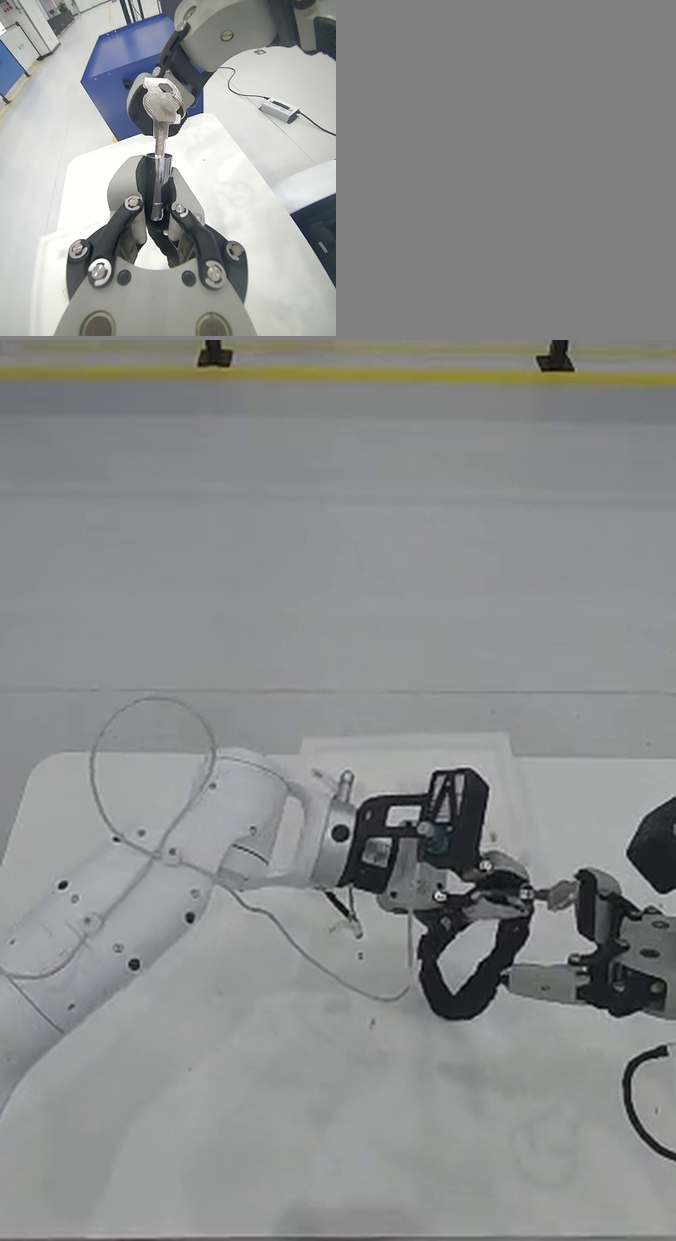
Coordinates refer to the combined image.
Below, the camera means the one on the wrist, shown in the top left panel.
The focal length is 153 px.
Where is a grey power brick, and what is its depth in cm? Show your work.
Position in the image: (280, 110)
Edges: (264, 102), (297, 117)
Apparent size = √((297 - 264)² + (117 - 102)²) = 36 px
True size ≈ 28.5 cm
Depth = focal length × true size / apparent size = 153 × 28.5 / 36 = 121.1 cm
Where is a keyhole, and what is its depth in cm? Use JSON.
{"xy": [160, 155], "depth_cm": 11.4}
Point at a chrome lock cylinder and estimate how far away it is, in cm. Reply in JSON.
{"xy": [160, 187], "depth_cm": 11.6}
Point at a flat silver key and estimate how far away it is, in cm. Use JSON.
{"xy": [162, 101], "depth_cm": 10.1}
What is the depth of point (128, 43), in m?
0.657
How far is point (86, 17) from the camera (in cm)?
526.0
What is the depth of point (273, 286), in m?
0.265
